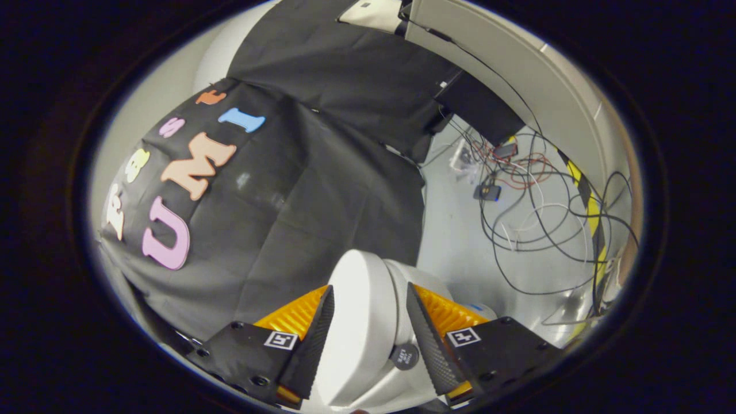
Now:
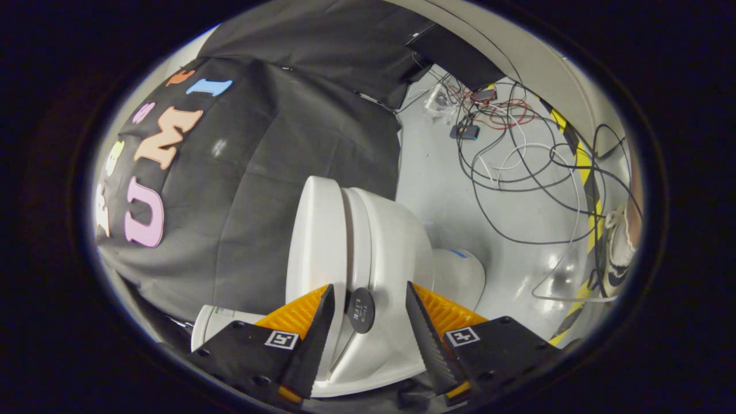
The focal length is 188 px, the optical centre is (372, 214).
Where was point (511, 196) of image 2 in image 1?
[527, 255]
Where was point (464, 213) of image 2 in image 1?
[484, 272]
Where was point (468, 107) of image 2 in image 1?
[491, 165]
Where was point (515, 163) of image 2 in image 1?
[533, 224]
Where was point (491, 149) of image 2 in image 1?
[511, 211]
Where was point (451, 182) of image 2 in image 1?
[473, 242]
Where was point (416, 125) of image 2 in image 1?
[440, 182]
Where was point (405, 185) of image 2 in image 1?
[428, 245]
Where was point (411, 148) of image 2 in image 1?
[435, 207]
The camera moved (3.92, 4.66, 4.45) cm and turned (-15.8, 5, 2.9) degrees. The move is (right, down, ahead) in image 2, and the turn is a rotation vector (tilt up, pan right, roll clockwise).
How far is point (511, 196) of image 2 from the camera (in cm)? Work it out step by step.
Match in image 1: (527, 255)
Lens distortion: too large to triangulate
Estimated depth ~ 34.8 cm
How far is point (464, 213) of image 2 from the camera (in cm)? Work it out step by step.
Match in image 1: (484, 272)
Lens distortion: too large to triangulate
Estimated depth ~ 46.6 cm
